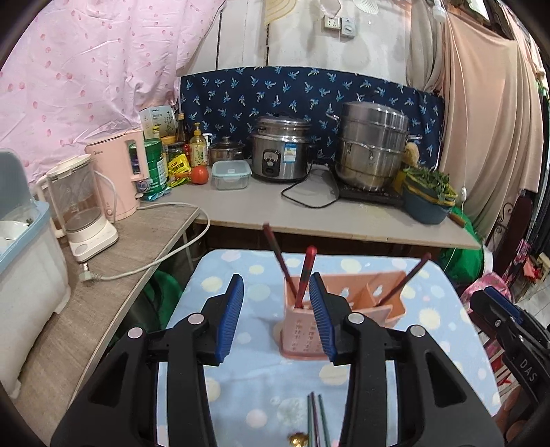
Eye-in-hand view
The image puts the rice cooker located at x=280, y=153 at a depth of 77.1 centimetres.
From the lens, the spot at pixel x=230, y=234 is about 68.8 centimetres away.
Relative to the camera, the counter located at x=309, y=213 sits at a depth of 65.6 centimetres.
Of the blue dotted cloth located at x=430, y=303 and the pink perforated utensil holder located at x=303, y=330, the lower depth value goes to the pink perforated utensil holder.
